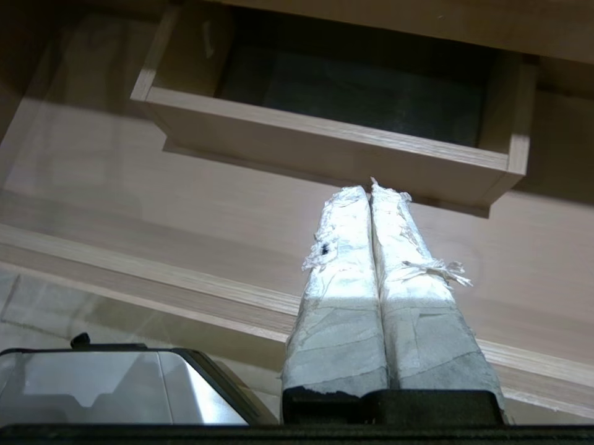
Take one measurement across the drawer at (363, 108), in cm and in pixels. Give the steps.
Real size ≈ 41.7 cm
Opposite edges: (142, 70), (528, 137)
Size in pixels = √((528 − 142)² + (137 − 70)²) = 392 px
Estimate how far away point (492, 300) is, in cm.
46.7
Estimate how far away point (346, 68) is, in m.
0.553
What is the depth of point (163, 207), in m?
0.506
